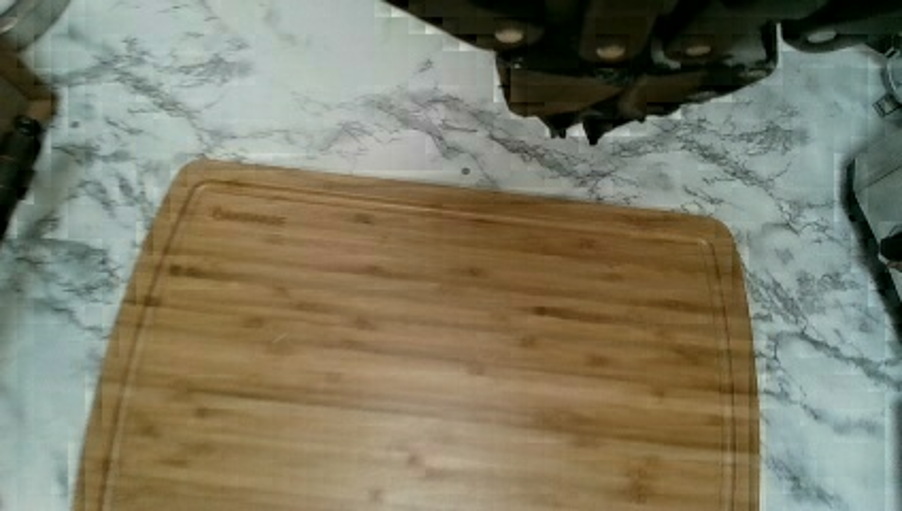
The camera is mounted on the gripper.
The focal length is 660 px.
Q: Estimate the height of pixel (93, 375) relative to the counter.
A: 0.000 m
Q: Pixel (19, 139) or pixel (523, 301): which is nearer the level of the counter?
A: pixel (523, 301)
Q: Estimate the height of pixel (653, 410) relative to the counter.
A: 0.018 m
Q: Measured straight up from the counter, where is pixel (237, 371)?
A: 0.021 m
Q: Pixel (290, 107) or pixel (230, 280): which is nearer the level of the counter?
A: pixel (290, 107)
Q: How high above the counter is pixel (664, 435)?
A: 0.018 m
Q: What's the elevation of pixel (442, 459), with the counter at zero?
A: 0.020 m
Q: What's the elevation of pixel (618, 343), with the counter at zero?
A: 0.018 m
